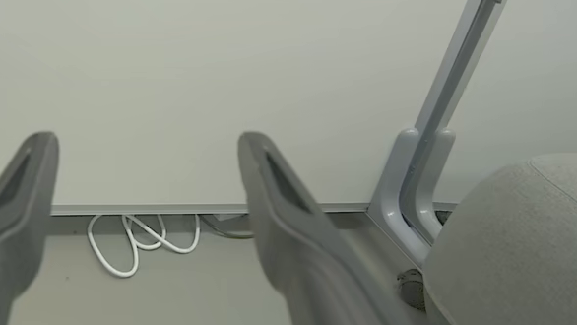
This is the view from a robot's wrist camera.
The range from the camera to pixel x=330, y=43 is 74.8 centimetres.
The camera is separated from pixel x=174, y=119 by 71.2 centimetres.
Between pixel x=115, y=7 and pixel x=571, y=59, the one that lies farther from the camera is pixel x=571, y=59.
Taking depth into account, pixel x=57, y=324 and pixel x=174, y=119 are 33.5 centimetres apart.
Pixel x=307, y=103 has a depth from the camera of 79.3 centimetres.
The camera sees pixel x=57, y=324 at a depth of 63.6 centimetres.
